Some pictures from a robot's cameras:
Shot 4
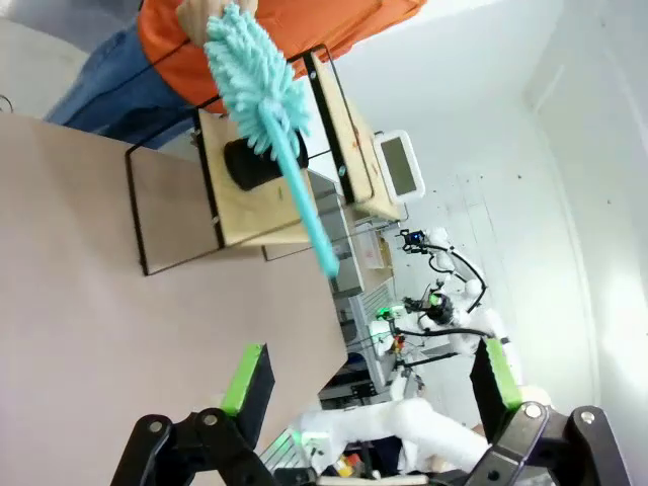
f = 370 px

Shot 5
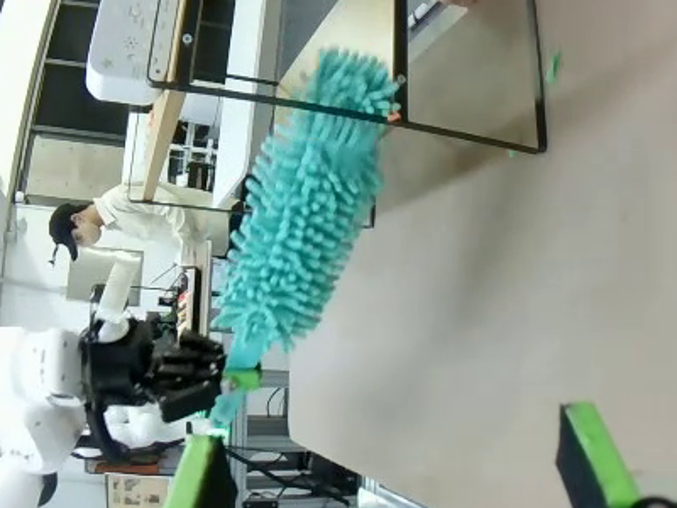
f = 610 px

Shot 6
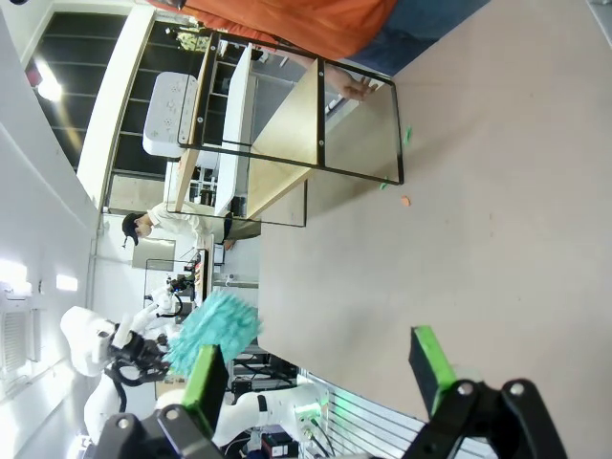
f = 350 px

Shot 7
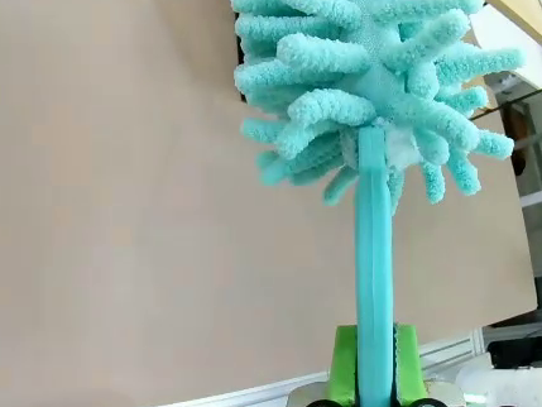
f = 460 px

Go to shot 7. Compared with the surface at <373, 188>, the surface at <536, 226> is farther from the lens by 2.885 m.
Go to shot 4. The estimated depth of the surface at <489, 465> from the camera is 0.068 m.
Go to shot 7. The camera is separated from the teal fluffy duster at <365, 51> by 0.126 m.
